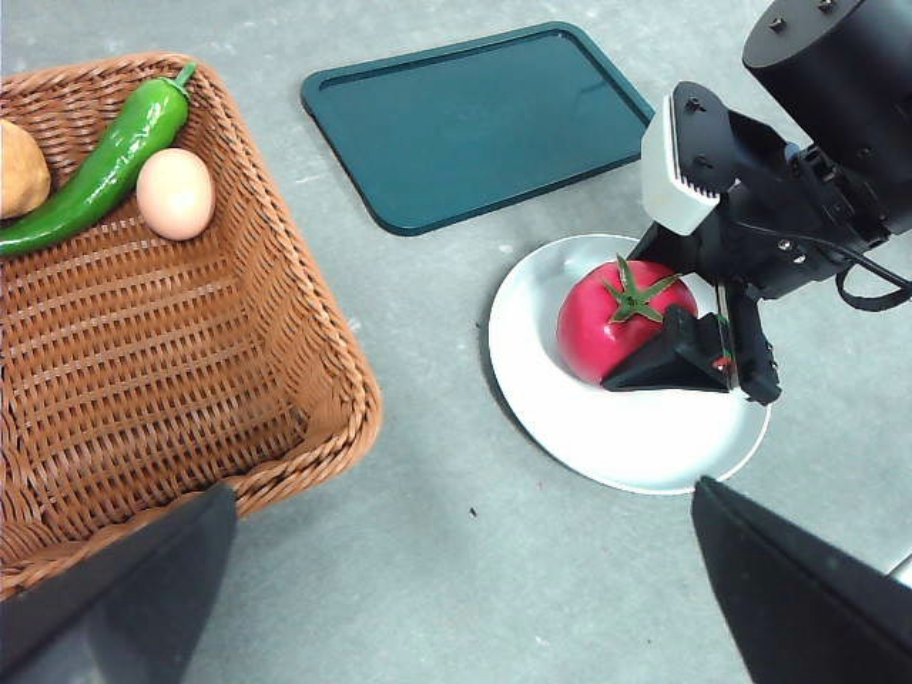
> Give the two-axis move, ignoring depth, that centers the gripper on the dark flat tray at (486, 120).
Go 0.01 m to the right and 0.06 m up.
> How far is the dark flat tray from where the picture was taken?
About 0.52 m.
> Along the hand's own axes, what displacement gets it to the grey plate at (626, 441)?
The hand-frame displacement from the fingertips to the grey plate at (626, 441) is 0.10 m to the right, 0.12 m down and 0.25 m forward.
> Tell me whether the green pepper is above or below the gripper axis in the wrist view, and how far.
Around 0.04 m up, I think.
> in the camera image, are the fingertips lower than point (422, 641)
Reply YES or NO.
NO.
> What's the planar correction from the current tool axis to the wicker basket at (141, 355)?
The alignment correction needed for the wicker basket at (141, 355) in the gripper's own frame is 0.18 m to the left and 0.06 m down.
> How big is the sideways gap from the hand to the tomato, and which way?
Just about 0.08 m to the right.
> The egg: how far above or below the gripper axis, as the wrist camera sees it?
I'd say 0.02 m up.
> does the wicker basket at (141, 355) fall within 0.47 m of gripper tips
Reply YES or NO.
YES
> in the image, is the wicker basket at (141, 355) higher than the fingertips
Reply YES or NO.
YES.
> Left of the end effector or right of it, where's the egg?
It's left for the egg.
